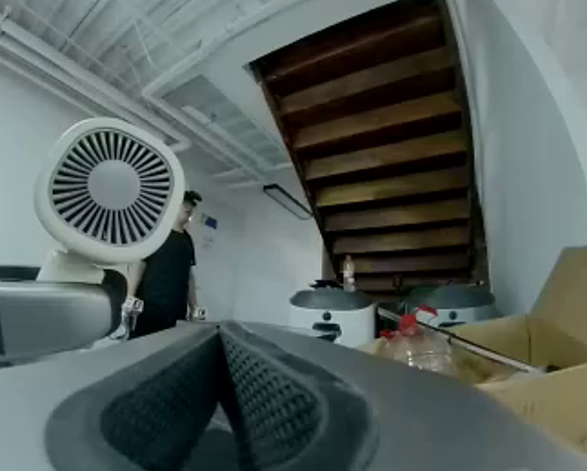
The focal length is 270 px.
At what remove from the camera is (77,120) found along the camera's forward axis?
5.387 ft

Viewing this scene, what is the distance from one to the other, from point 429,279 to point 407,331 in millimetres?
1730

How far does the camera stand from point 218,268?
3.15 meters

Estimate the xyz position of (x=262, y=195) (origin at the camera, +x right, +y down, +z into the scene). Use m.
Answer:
(-0.442, -0.580, 3.983)

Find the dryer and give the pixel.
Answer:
(108, 188)

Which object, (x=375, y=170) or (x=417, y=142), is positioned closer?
(x=417, y=142)

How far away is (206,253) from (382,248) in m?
1.82

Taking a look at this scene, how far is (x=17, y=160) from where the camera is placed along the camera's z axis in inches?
49.51

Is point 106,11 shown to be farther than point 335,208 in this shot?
No

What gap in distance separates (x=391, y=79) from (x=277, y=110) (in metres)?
0.79

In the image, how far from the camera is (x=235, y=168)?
2983mm

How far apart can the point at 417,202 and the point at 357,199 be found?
50.3 cm

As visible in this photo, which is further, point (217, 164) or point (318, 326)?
point (217, 164)

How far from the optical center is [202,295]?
290.1 cm

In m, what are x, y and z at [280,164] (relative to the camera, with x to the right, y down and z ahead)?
(-0.122, -0.755, 2.888)

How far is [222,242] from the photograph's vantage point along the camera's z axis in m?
3.22

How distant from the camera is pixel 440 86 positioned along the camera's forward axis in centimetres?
152.9

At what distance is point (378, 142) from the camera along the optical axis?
1.93 m
